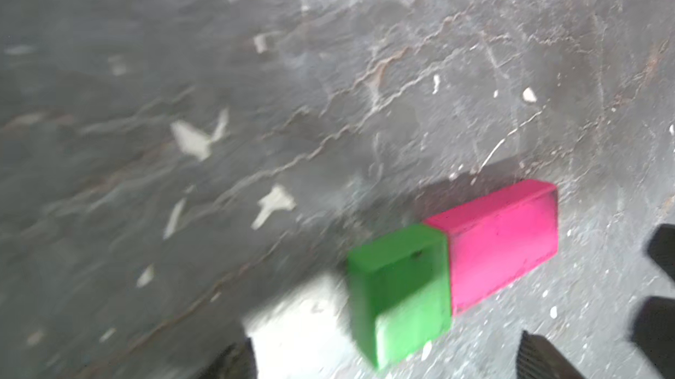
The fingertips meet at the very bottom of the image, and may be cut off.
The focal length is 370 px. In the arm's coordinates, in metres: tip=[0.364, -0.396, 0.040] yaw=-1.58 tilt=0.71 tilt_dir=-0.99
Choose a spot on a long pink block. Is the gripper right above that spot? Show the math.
Long pink block: at (503, 230)
Going straight down, the gripper lands at: (370, 348)
Gap right in the image ≈ 0.054 m
Gap up in the image ≈ 0.022 m
Image right, in the arm's axes = (cos(yaw), sin(yaw)) = (cos(-1.58), sin(-1.58)) = (-0.009, -1.000)
Image up, in the arm's axes = (-sin(yaw), cos(yaw)) = (1.000, -0.009)
Move = gap right × image right + gap up × image up = 0.054 × (-0.009, -1.000) + 0.022 × (1.000, -0.009) = (0.022, -0.054) m
Target = tip + move = (0.364, -0.396) + (0.022, -0.054) = (0.386, -0.450) m
Length of the move = √(0.022² + (-0.054)²) = 0.058 m
Lined up (within 0.02 m)? 0.058 ≥ 0.02, so no
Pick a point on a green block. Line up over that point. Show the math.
Green block: at (400, 267)
Going straight down, the gripper lands at: (370, 348)
Gap right in the image ≈ 0.009 m
Gap up in the image ≈ 0.020 m
Image right, in the arm's axes = (cos(yaw), sin(yaw)) = (cos(-1.58), sin(-1.58)) = (-0.009, -1.000)
Image up, in the arm's axes = (-sin(yaw), cos(yaw)) = (1.000, -0.009)
Move = gap right × image right + gap up × image up = 0.009 × (-0.009, -1.000) + 0.020 × (1.000, -0.009) = (0.020, -0.009) m
Target = tip + move = (0.364, -0.396) + (0.020, -0.009) = (0.384, -0.405) m
Length of the move = √(0.020² + (-0.009)²) = 0.022 m
Lined up already (within 0.02 m)? 0.022 ≥ 0.02, so no
